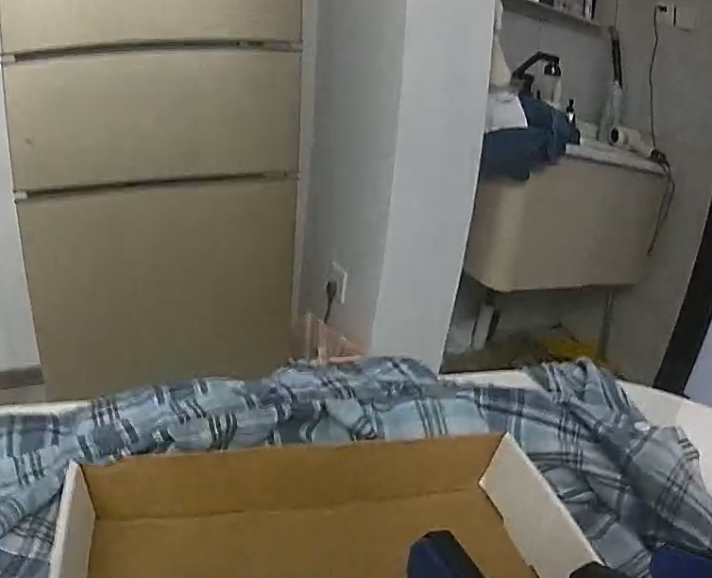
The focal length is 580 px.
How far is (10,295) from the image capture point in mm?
1383

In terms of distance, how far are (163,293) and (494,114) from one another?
89.3 cm

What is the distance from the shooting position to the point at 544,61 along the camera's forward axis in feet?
5.500

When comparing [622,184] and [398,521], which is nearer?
[398,521]

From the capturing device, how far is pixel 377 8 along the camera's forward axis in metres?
1.242

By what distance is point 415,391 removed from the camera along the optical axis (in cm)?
38.6

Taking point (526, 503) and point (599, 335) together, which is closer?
point (526, 503)

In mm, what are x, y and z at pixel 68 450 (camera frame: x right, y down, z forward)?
(-158, 89, 285)

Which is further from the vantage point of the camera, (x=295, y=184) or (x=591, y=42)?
(x=591, y=42)

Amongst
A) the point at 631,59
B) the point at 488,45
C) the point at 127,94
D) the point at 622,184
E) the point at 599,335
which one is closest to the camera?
the point at 127,94

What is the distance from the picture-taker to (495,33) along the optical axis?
129.7 cm

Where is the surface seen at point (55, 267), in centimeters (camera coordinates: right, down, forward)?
(-53.7, -5.0, 95.1)

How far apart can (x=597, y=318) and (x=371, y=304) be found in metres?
1.275

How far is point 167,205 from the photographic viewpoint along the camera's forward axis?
3.289 ft

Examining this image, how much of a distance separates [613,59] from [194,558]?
7.443 ft

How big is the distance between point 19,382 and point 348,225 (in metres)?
1.043

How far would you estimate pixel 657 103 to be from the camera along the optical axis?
72.51 inches

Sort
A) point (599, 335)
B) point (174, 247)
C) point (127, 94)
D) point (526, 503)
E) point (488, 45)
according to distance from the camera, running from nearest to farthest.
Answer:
point (526, 503)
point (127, 94)
point (174, 247)
point (488, 45)
point (599, 335)

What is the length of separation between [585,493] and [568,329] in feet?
7.259

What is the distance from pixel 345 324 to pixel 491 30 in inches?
33.70

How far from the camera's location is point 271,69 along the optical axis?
0.992m

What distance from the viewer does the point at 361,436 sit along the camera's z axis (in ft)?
1.166

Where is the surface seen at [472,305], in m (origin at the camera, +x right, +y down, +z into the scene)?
(0.428, 0.051, 2.095)
